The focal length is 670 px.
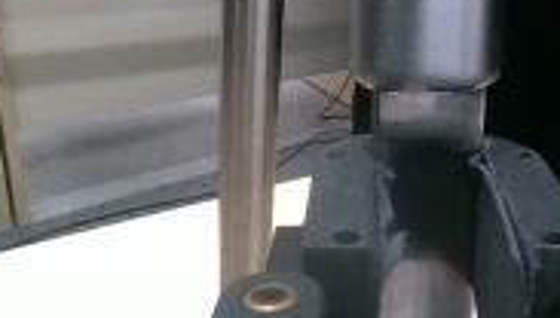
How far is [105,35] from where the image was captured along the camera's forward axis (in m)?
1.563

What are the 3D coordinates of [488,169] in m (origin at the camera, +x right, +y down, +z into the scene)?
(0.030, 0.002, 0.093)

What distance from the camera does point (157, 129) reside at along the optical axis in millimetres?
2137

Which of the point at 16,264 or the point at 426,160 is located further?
the point at 16,264

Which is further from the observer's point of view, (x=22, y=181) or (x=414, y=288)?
(x=22, y=181)

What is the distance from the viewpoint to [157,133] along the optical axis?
2.125 meters

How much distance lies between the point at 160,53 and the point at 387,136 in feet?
5.307

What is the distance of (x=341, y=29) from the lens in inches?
78.24

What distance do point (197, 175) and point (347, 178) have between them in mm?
1883

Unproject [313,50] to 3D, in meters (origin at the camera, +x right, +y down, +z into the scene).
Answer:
(0.104, -0.321, 1.967)

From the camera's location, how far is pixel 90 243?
52.6 cm

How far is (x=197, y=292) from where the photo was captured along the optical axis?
1.588 ft

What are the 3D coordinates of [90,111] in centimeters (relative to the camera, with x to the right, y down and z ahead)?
(-44.2, -11.3, 163.6)

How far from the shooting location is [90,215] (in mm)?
1731

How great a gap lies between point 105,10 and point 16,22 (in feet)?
0.614

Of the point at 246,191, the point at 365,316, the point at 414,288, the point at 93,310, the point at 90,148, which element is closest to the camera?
the point at 365,316

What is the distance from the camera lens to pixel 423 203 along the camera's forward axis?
0.317 ft

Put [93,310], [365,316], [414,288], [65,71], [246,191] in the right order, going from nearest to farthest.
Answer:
[365,316], [414,288], [246,191], [93,310], [65,71]

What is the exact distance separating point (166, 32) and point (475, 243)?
1.611 m

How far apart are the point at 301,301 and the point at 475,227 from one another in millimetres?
39

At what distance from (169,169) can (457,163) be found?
6.194 feet

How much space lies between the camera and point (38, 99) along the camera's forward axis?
1.545 metres

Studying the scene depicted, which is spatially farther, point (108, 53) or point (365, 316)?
point (108, 53)
